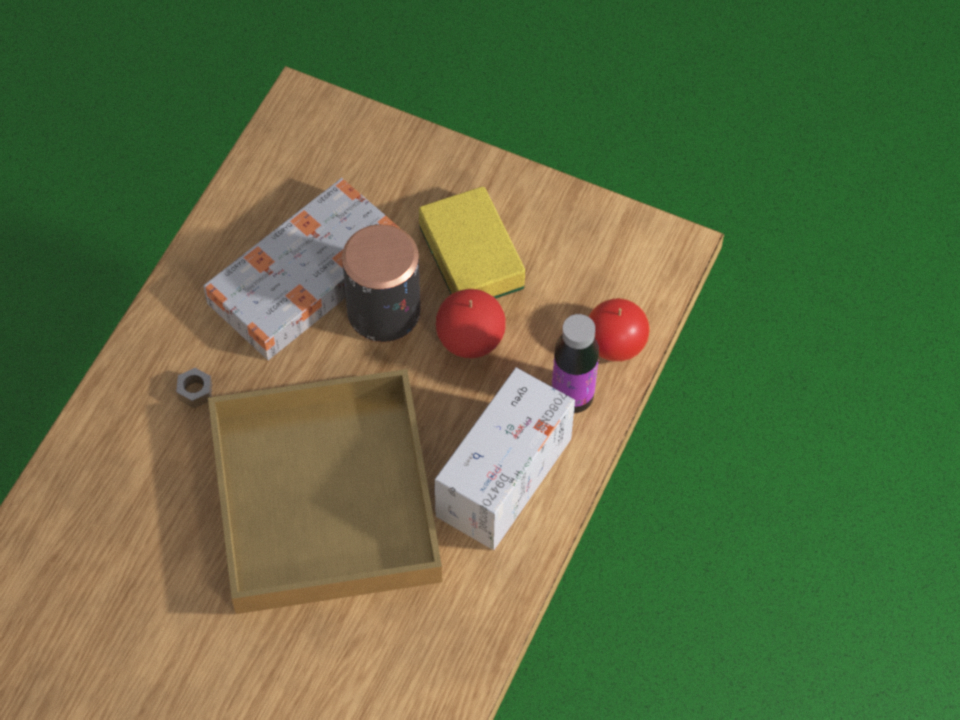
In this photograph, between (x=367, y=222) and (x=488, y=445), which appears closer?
(x=488, y=445)

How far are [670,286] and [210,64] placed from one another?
4.336 ft

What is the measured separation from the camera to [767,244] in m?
2.992

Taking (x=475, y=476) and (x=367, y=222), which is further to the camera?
(x=367, y=222)

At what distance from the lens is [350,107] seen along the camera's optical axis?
2161 mm

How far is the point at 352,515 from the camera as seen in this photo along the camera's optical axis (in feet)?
6.290

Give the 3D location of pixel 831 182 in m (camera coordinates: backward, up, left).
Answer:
(-3.049, 0.270, -0.534)

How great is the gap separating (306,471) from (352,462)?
1.78 inches

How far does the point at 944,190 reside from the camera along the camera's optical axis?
9.982 ft

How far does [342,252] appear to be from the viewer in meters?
1.943

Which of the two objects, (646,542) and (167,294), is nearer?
(167,294)

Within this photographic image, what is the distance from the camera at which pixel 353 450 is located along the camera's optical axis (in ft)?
6.403

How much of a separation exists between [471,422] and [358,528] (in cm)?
15.8

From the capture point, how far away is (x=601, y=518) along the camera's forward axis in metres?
2.766

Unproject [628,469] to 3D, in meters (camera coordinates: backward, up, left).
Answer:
(-2.804, -0.153, -0.207)

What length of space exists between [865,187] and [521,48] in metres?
0.582

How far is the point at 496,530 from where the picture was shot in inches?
73.67
